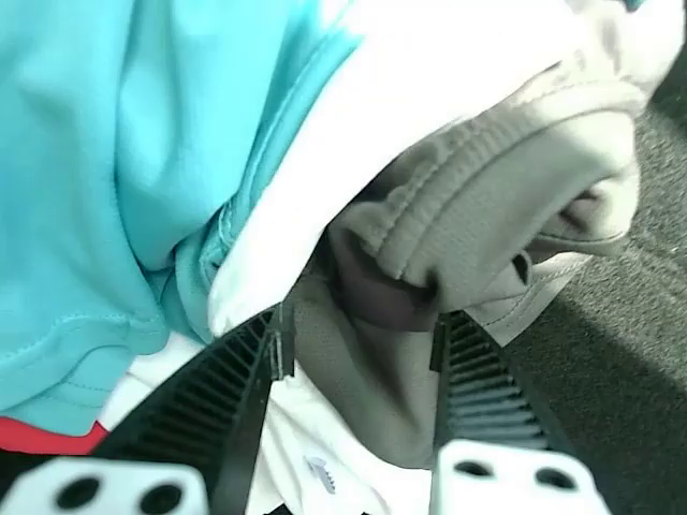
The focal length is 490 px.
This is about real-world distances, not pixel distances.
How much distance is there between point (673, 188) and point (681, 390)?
0.322 ft

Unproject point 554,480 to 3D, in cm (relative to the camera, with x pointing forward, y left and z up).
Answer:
(7.5, -3.4, -3.5)

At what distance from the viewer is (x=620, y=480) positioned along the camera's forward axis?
0.237 m

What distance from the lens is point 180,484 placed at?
0.232ft

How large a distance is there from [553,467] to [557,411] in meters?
0.164

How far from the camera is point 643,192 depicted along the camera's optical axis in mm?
176

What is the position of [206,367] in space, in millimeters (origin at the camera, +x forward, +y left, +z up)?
(102, 26, -25)

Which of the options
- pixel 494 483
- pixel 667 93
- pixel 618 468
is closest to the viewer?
pixel 494 483

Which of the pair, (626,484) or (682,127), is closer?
(682,127)

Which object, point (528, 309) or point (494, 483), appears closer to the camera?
point (494, 483)

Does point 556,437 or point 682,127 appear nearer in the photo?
point 556,437

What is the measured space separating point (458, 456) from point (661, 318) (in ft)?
0.551

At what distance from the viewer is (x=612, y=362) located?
0.682 ft

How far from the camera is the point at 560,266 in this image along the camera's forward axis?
7.10 inches

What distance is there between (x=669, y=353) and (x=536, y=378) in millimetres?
56

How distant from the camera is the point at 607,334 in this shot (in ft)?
0.662

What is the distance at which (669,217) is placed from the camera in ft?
0.591

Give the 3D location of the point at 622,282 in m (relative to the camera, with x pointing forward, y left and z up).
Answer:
(0.191, -0.113, -0.013)

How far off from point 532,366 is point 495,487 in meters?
0.151

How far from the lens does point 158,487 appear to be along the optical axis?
0.070 meters

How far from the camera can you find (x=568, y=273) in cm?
18.9

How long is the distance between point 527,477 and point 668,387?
0.186m

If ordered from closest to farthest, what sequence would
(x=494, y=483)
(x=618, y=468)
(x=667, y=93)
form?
1. (x=494, y=483)
2. (x=667, y=93)
3. (x=618, y=468)
